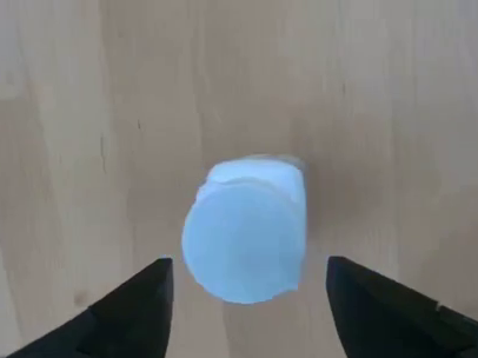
Query: How much do the fingers need to go left or right to get in line with the bottle at pixel (244,227)?
Result: left: 0.003 metres
Query: how far forward along the approach axis is the bottle at pixel (244,227) relative to the finger tips
Result: 0.011 metres
